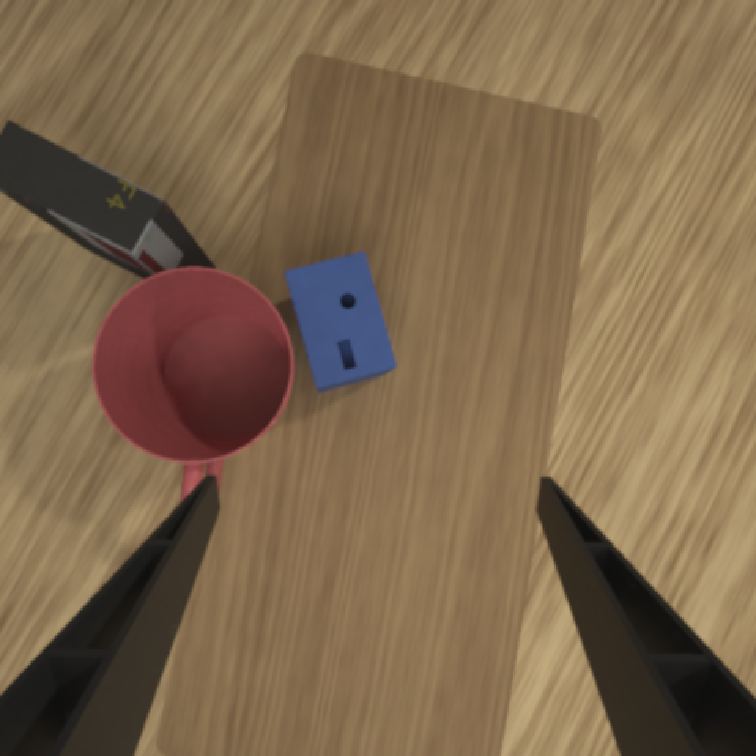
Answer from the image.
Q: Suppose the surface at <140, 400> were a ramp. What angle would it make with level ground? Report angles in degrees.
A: 86°
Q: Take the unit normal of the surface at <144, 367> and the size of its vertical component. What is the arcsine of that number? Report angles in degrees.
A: 5°
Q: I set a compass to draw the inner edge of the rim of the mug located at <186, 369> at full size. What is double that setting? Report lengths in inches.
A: 3.6 in
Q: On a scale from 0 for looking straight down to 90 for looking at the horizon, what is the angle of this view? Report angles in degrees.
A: 6°
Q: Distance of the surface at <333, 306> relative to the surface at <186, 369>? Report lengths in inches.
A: 4.6 in
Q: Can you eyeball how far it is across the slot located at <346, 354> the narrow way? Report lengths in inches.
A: 0.3 in
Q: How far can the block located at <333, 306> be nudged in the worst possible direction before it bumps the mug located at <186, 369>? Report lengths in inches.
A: 0.3 in
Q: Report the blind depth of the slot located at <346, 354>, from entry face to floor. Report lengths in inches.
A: 0.5 in
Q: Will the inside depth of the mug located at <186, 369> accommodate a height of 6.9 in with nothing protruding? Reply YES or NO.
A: NO
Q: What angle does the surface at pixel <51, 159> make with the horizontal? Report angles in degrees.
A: 0°
